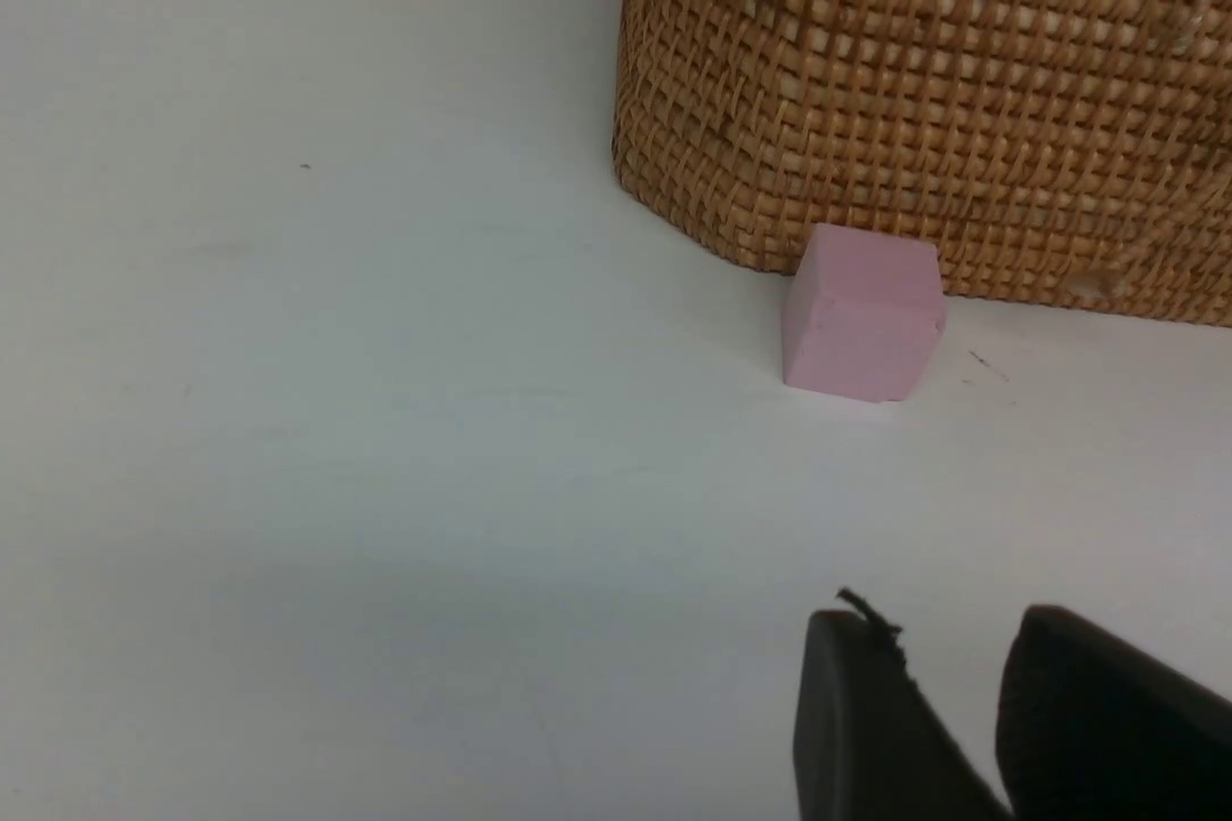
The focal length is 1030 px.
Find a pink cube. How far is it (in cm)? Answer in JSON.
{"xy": [864, 314], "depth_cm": 28.2}
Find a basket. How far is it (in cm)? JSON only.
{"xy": [948, 113], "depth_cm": 28.9}
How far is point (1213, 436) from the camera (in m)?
0.322
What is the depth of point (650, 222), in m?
0.356
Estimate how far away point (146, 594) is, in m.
0.238
